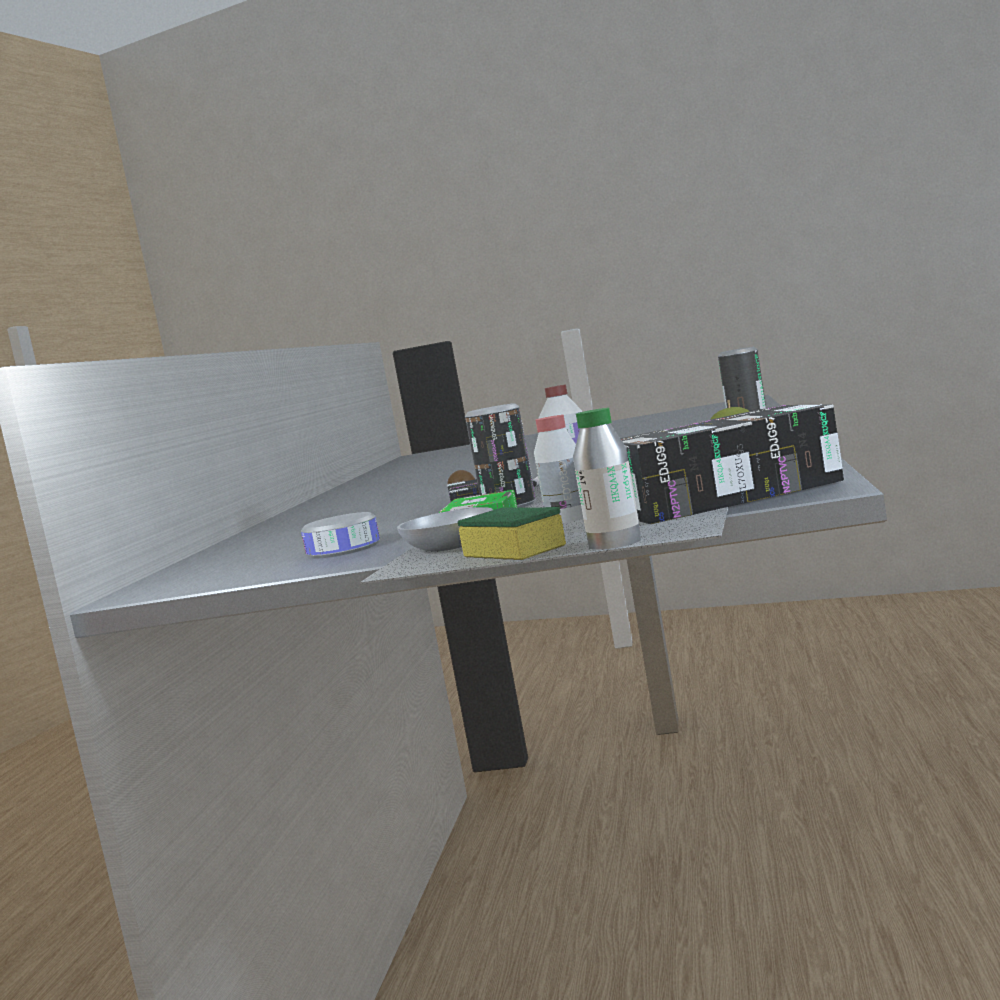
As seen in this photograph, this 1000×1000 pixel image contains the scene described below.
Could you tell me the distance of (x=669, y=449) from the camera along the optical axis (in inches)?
41.09

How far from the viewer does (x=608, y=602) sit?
3.609m

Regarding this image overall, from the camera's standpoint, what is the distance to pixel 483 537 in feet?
3.343

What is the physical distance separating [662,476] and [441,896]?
139.3cm

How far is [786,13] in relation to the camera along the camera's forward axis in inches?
136.71

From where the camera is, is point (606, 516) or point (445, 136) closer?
point (606, 516)

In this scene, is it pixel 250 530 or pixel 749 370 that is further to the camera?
pixel 250 530

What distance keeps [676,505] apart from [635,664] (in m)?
2.441

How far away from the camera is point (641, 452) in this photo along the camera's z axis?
3.402 ft

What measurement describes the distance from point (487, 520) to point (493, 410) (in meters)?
0.310

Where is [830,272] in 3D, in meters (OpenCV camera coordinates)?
(1.067, -0.734, 3.567)

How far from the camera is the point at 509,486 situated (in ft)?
4.282

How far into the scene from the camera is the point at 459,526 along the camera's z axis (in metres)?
1.046

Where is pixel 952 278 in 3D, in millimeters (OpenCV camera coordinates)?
(1404, -687, 3429)

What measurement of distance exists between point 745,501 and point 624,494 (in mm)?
168

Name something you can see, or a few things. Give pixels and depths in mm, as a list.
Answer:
- box (733, 460): 1062 mm
- can (500, 452): 1300 mm

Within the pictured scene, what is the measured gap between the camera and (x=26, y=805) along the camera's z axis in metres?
3.144

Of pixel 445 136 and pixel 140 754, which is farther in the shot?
pixel 445 136
